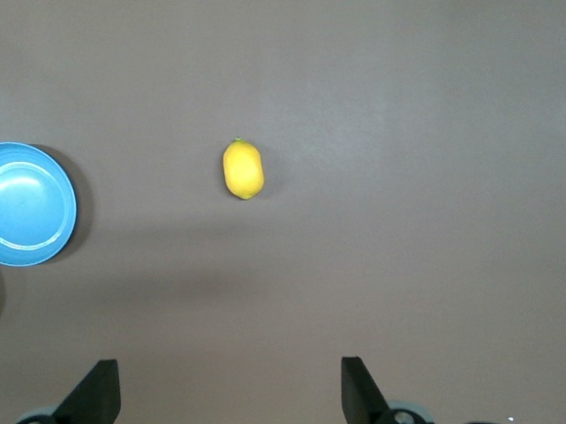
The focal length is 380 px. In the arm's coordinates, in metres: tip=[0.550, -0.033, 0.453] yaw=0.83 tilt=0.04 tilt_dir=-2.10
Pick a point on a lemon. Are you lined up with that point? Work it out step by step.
Lemon: at (241, 156)
Where the gripper would land: (256, 226)
Gap right in the image: about -0.020 m
Gap up in the image: about 0.112 m
Image right, in the arm's axes = (cos(yaw), sin(yaw)) = (cos(0.83), sin(0.83)) = (0.675, 0.738)
Image up, in the arm's axes = (-sin(yaw), cos(yaw)) = (-0.738, 0.675)
Move = gap right * image right + gap up * image up = -0.020 * (0.675, 0.738) + 0.112 * (-0.738, 0.675) = (-0.096, 0.061) m
Goal = tip + move = (0.550, -0.033) + (-0.096, 0.061) = (0.454, 0.028) m
Distance to move = sqrt((-0.096)^2 + 0.061^2) = 0.114 m
Lined up (within 0.02 m)? 0.114 >= 0.02, so no
